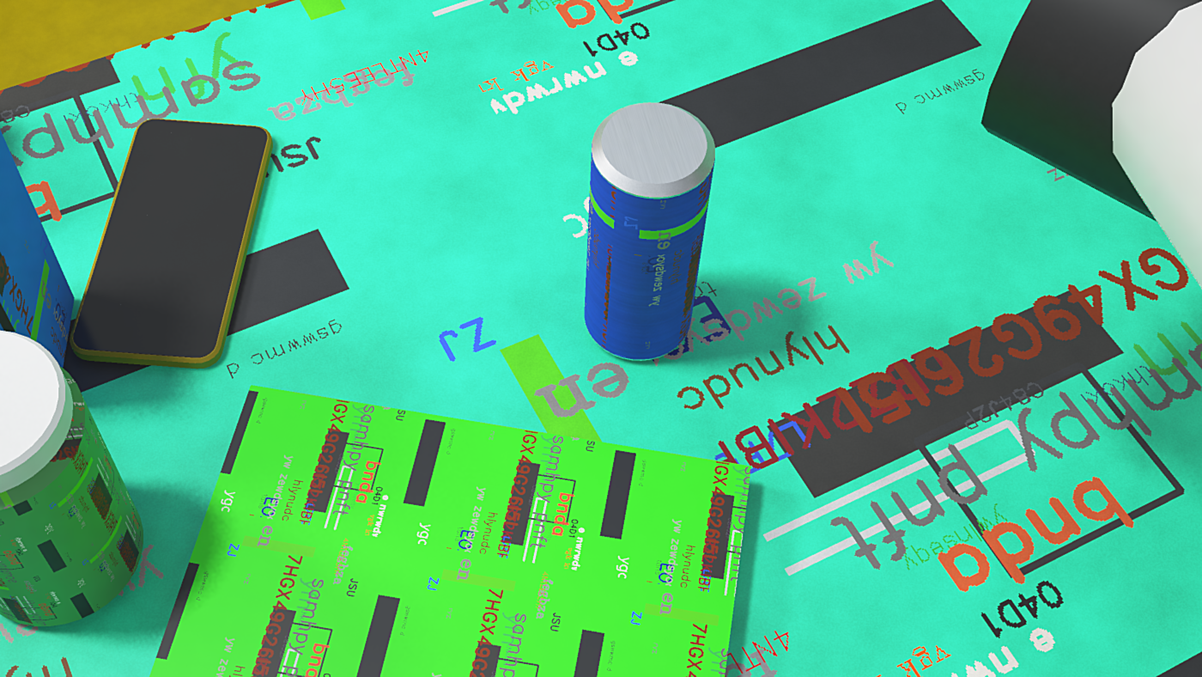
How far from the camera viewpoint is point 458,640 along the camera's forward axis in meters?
0.644

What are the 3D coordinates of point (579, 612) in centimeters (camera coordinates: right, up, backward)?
(-0.9, -11.8, -65.3)

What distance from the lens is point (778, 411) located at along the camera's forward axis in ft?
2.402

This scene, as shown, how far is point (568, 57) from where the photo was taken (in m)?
0.856

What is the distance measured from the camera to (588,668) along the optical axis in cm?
63.9

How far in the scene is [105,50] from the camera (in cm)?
197.1

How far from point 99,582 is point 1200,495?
1.639ft

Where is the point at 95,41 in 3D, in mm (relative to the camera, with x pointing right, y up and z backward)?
(-657, 385, -1979)

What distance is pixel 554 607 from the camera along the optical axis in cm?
65.4

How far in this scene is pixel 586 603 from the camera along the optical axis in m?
0.655

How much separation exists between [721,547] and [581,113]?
0.276m

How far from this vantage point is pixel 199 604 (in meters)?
0.649

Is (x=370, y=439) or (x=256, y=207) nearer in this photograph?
(x=370, y=439)

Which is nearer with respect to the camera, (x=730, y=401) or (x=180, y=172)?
(x=730, y=401)

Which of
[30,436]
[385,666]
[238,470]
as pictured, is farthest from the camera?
[238,470]

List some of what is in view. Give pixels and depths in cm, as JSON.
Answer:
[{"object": "can", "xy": [646, 228], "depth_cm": 65.3}]

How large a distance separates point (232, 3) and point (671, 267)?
1501 millimetres

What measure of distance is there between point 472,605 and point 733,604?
0.112 meters
